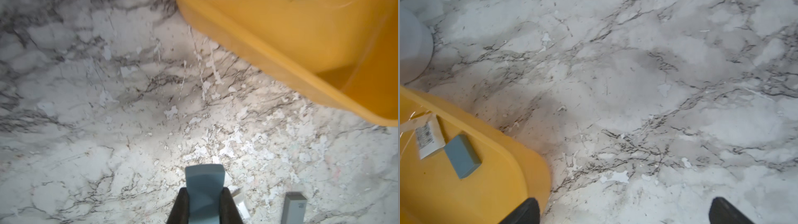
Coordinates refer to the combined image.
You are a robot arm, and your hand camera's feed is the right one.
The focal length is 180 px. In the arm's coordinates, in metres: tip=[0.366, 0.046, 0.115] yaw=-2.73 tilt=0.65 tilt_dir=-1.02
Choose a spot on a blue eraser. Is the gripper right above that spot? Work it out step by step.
Blue eraser: at (461, 157)
Where the gripper would land: (631, 174)
Gap right in the picture ≈ -0.203 m
Gap up in the picture ≈ 0.014 m
Picture right, in the arm's axes = (cos(yaw), sin(yaw)) = (cos(-2.73), sin(-2.73)) = (-0.916, -0.400)
Picture up, in the arm's axes = (-sin(yaw), cos(yaw)) = (0.400, -0.916)
Move = gap right × picture right + gap up × picture up = -0.203 × (-0.916, -0.400) + 0.014 × (0.400, -0.916) = (0.192, 0.068) m
New position = tip + move = (0.366, 0.046) + (0.192, 0.068) = (0.558, 0.114) m
Length of the move = √(0.192² + 0.068²) = 0.204 m
Lined up (within 0.02 m)? 0.204 ≥ 0.02, so no
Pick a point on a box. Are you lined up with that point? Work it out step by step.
Box: at (447, 198)
Where the gripper would land: (631, 174)
Gap right in the picture ≈ -0.226 m
Gap up in the picture ≈ -0.032 m
Picture right, in the arm's axes = (cos(yaw), sin(yaw)) = (cos(-2.73), sin(-2.73)) = (-0.916, -0.400)
Picture up, in the arm's axes = (-sin(yaw), cos(yaw)) = (0.400, -0.916)
Move = gap right × picture right + gap up × picture up = -0.226 × (-0.916, -0.400) + (-0.032) × (0.400, -0.916) = (0.194, 0.120) m
New position = tip + move = (0.366, 0.046) + (0.194, 0.120) = (0.560, 0.166) m
Length of the move = √(0.194² + 0.120²) = 0.228 m
Lined up (within 0.02 m)? 0.228 ≥ 0.02, so no
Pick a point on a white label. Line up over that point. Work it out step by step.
White label: at (427, 137)
Where the gripper would land: (631, 174)
Gap right in the picture ≈ -0.254 m
Gap up in the picture ≈ 0.036 m
Picture right, in the arm's axes = (cos(yaw), sin(yaw)) = (cos(-2.73), sin(-2.73)) = (-0.916, -0.400)
Picture up, in the arm's axes = (-sin(yaw), cos(yaw)) = (0.400, -0.916)
Move = gap right × picture right + gap up × picture up = -0.254 × (-0.916, -0.400) + 0.036 × (0.400, -0.916) = (0.247, 0.069) m
New position = tip + move = (0.366, 0.046) + (0.247, 0.069) = (0.613, 0.115) m
Length of the move = √(0.247² + 0.069²) = 0.256 m
Already lined up (within 0.02 m)? 0.256 ≥ 0.02, so no
